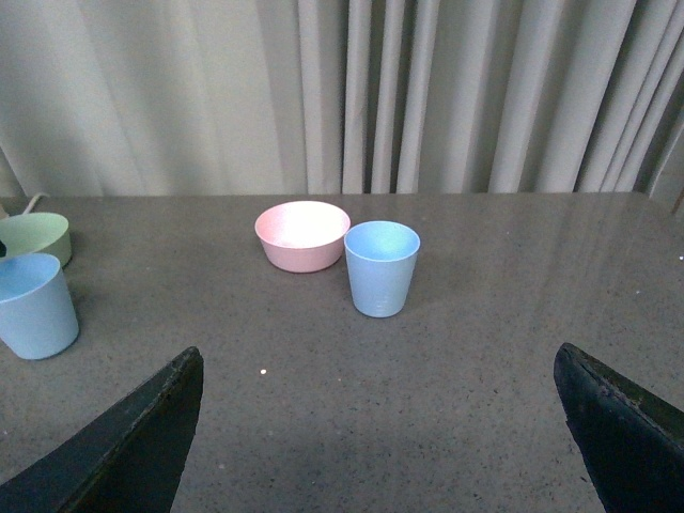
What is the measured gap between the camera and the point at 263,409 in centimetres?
36.2

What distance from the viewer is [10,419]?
0.35 metres

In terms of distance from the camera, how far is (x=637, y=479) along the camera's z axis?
0.08 metres

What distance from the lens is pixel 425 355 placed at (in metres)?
0.41

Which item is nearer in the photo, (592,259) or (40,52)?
(592,259)

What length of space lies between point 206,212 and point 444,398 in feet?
1.58

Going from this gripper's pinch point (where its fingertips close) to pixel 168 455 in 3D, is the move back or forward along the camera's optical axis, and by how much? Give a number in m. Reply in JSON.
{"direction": "back", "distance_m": 0.018}

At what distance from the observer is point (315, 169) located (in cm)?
70.4

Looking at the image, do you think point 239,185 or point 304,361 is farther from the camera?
point 239,185

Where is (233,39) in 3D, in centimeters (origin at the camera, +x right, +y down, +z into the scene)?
(-15.4, -31.4, 59.6)

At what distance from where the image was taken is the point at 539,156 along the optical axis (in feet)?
2.34

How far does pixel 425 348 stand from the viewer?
42.2 centimetres

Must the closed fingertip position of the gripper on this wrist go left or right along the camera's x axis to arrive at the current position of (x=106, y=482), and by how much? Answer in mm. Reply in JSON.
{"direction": "left", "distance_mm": 44}

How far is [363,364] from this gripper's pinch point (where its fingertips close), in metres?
0.31

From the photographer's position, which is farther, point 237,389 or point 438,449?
point 237,389

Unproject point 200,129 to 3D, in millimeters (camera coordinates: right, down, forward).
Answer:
(-227, -211, 678)

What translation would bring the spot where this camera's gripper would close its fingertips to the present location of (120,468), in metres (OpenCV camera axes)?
(-0.044, 0.011, -0.033)

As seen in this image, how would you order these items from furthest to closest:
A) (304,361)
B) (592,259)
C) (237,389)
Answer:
1. (592,259)
2. (304,361)
3. (237,389)

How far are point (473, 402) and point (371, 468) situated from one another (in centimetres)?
11.0

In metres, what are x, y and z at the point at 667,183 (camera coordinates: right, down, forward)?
(0.534, -0.129, 0.693)

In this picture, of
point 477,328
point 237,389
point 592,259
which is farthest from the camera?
point 592,259

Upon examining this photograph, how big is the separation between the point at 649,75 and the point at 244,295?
634 mm

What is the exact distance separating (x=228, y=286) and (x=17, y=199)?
19.96 inches

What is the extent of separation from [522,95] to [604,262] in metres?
0.27

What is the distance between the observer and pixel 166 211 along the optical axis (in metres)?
0.69

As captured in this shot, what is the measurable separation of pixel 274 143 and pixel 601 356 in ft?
1.76

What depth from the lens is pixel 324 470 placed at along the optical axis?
0.32 m
